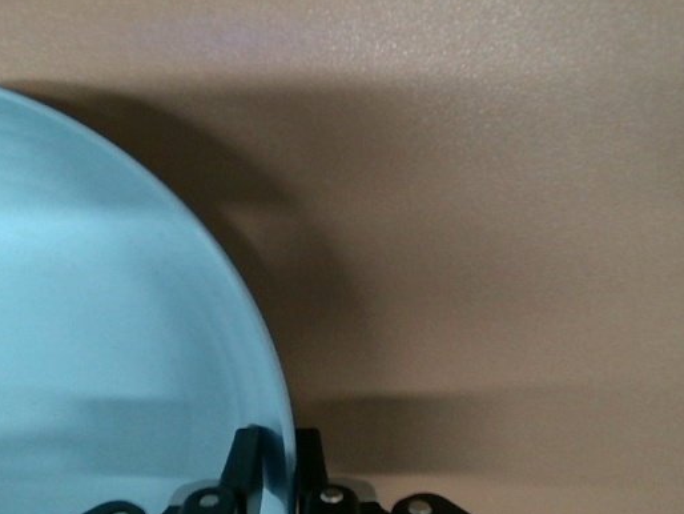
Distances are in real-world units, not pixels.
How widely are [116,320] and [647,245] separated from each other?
5.94 inches

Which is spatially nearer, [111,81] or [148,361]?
[111,81]

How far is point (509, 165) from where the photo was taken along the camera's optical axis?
13.7cm

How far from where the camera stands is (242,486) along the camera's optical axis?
0.406 feet

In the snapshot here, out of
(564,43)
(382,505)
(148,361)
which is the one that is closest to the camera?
(564,43)

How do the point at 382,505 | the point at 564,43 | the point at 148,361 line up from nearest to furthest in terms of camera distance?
1. the point at 564,43
2. the point at 148,361
3. the point at 382,505

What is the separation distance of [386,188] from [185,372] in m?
0.080

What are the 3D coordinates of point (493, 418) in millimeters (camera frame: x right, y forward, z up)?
(46, 160, -50)

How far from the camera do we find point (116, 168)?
128 millimetres

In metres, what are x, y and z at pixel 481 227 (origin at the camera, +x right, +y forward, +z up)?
(0.038, 0.142, 0.008)

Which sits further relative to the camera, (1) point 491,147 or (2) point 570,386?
(2) point 570,386

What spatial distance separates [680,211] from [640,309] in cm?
2.9

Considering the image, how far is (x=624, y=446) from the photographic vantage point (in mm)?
164

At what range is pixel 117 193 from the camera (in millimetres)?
135

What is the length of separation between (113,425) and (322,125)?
11.1 centimetres

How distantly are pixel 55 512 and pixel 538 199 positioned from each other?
0.177 meters

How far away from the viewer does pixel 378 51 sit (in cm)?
12.9

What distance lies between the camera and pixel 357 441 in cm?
16.4

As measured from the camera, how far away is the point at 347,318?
0.498ft

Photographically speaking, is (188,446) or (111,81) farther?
(188,446)

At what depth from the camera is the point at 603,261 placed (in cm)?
14.5

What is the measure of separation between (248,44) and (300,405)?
4.14 inches

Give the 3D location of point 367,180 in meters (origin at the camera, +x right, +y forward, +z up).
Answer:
(0.007, 0.139, 0.020)
